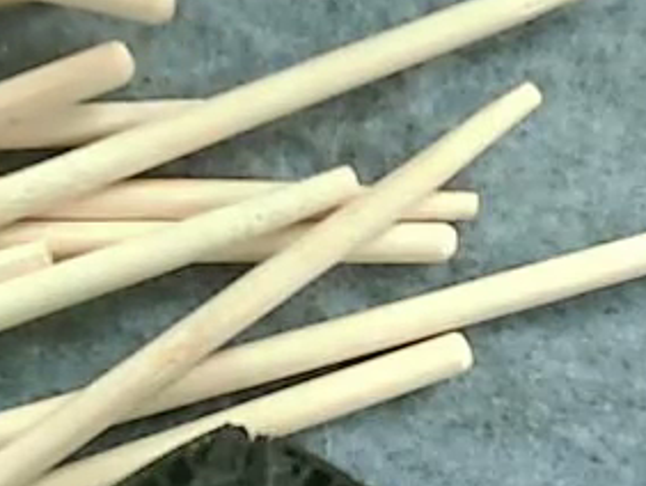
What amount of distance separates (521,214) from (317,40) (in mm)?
39

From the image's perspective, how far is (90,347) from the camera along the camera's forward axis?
13.8cm

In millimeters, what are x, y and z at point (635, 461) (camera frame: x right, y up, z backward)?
(43, -30, -143)

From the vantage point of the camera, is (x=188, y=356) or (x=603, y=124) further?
(x=603, y=124)

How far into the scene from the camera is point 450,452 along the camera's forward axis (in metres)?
0.14

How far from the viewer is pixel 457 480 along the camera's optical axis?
14.0 centimetres

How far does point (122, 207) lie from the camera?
0.452 feet

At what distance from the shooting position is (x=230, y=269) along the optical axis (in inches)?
5.59

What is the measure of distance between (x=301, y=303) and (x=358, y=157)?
23 millimetres

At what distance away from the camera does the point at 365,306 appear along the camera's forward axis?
143 millimetres

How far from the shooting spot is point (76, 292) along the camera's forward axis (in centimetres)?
13.2

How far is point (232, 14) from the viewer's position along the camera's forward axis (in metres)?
0.15

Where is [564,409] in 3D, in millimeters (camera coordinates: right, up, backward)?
(34, -23, -144)

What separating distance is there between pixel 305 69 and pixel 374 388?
4.4 cm

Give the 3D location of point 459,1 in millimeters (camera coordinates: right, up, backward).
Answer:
(20, 36, -152)

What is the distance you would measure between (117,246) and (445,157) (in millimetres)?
46

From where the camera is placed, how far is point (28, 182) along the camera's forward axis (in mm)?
133

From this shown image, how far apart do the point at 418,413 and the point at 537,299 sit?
0.02 metres

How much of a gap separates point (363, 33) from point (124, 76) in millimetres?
36
